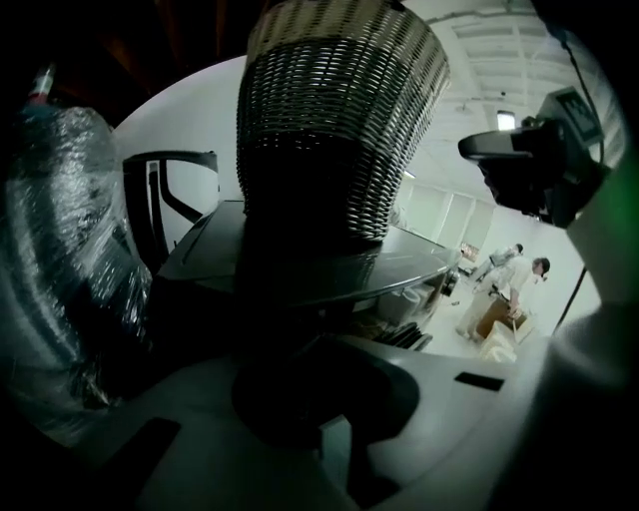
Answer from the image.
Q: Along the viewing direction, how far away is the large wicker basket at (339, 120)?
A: 14.2 cm
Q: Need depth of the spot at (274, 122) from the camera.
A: 14.9 cm
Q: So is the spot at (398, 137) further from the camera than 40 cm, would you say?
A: no
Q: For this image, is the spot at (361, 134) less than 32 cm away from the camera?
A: yes
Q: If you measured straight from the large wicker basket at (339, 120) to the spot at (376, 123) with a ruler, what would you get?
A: 5.3 cm
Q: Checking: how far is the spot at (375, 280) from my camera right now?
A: 13.6 cm
